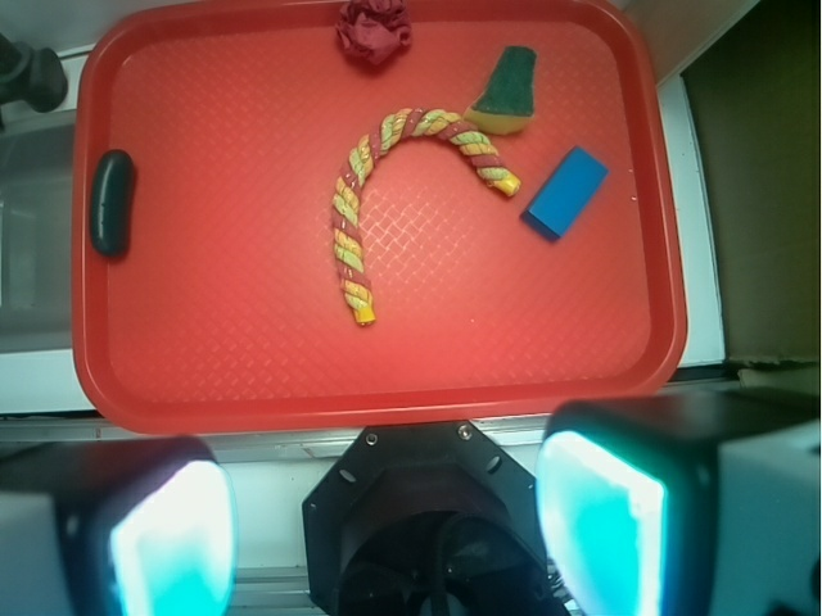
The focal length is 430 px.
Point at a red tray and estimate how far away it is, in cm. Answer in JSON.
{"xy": [385, 398], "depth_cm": 27.9}
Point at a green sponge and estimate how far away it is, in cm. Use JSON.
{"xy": [505, 91], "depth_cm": 27.1}
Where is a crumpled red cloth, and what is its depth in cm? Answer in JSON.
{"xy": [373, 32], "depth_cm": 26.8}
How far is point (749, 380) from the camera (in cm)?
28.5
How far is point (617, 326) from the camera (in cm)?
28.9
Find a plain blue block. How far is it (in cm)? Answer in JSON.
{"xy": [565, 193], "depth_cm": 28.1}
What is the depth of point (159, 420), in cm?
27.1
